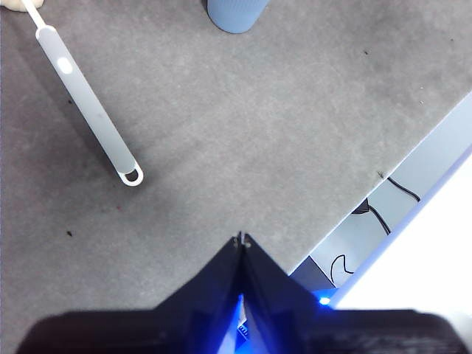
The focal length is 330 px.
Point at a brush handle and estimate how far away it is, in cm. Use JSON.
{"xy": [87, 108], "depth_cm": 29.8}
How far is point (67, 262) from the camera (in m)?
0.273
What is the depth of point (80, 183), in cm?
29.3
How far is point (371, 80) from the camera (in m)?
0.414
